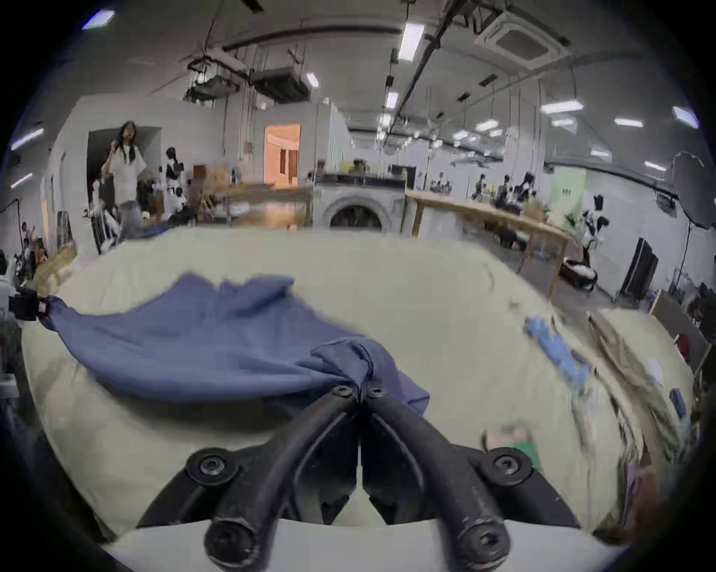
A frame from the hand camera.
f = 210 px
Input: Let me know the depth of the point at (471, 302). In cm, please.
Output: Approx. 45.8 cm
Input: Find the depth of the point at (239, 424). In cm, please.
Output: Approx. 18.5 cm
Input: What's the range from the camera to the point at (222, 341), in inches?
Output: Approx. 10.5 in
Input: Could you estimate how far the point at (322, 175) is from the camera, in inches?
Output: Approx. 46.8 in
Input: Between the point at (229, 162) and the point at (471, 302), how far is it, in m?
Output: Approx. 6.545 m
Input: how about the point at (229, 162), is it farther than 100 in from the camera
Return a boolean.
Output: True
